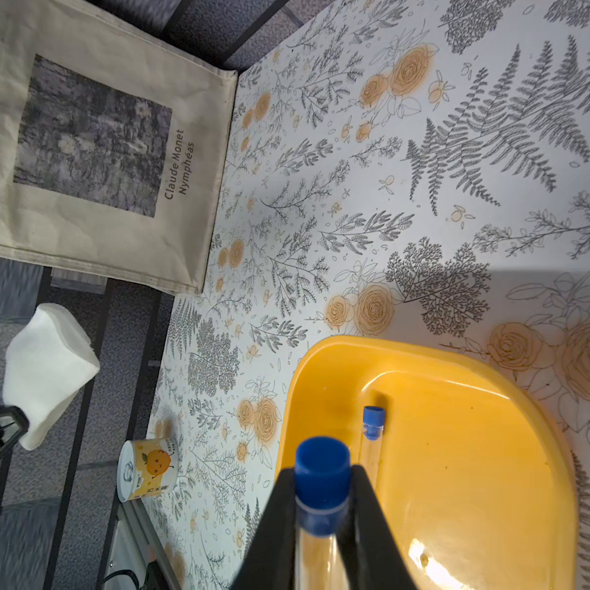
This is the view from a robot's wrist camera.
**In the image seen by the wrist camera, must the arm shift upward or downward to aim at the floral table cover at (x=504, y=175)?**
Up

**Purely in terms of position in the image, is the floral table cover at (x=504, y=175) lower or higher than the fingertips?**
Higher

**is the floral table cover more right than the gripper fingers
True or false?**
True

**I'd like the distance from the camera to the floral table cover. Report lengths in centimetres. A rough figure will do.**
21 centimetres

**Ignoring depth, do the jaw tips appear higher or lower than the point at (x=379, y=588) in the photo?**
Higher

